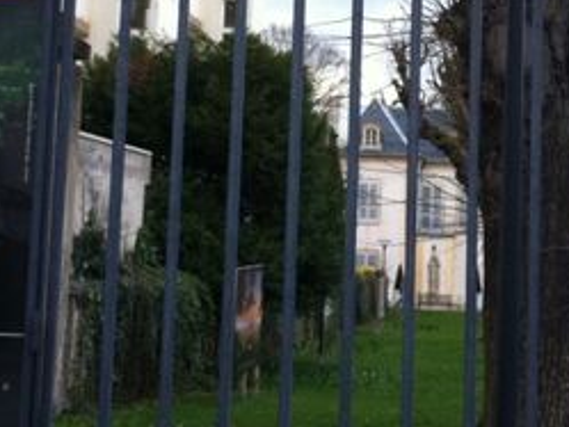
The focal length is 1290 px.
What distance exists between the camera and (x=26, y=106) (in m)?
3.67

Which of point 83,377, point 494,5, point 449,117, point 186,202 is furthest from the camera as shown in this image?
point 186,202

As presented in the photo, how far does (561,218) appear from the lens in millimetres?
7235

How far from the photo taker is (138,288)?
1325 centimetres

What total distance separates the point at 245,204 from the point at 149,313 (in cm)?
529

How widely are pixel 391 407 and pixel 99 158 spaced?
14.1ft

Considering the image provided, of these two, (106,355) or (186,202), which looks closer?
(106,355)

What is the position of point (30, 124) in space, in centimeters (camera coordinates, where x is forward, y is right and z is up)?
(366, -72, 25)

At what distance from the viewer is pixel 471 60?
138 inches

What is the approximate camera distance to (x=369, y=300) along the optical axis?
32384 mm

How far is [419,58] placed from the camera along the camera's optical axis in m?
3.51

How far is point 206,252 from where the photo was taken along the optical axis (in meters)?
17.5

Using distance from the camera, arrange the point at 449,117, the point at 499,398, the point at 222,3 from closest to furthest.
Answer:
the point at 499,398 < the point at 449,117 < the point at 222,3

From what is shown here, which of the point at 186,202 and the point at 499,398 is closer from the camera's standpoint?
the point at 499,398

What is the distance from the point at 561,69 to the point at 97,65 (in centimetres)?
1461

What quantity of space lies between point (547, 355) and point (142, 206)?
10.5 metres

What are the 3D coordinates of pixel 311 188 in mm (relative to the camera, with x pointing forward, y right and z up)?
(18908, 405, 371)

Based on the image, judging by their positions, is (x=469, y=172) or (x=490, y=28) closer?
(x=469, y=172)

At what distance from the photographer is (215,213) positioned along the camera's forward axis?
17509 mm

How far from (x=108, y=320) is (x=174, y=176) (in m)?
0.45

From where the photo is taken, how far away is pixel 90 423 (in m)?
11.4

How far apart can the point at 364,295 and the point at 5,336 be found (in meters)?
27.2

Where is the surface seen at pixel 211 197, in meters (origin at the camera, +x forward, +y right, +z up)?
(17.94, -1.01, 0.23)
